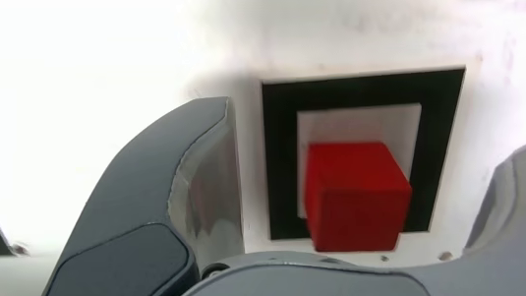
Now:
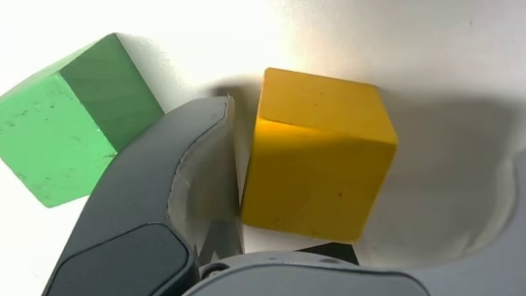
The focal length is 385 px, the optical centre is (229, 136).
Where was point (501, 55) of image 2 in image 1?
out of view
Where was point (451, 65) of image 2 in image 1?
out of view
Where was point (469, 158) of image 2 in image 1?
out of view
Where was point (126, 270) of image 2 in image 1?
on the gripper
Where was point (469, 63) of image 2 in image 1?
out of view
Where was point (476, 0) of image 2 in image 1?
out of view
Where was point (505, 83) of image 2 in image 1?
out of view
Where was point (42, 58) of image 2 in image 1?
out of view
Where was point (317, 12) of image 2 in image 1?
out of view
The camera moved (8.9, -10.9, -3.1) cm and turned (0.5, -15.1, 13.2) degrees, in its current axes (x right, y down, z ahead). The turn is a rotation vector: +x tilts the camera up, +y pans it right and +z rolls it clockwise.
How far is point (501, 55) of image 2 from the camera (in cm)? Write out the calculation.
In image 1: out of view, so can't triangulate
Estimated depth ≈ 12.6 cm
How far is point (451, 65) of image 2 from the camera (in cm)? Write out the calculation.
In image 1: out of view, so can't triangulate
Estimated depth ≈ 13.0 cm
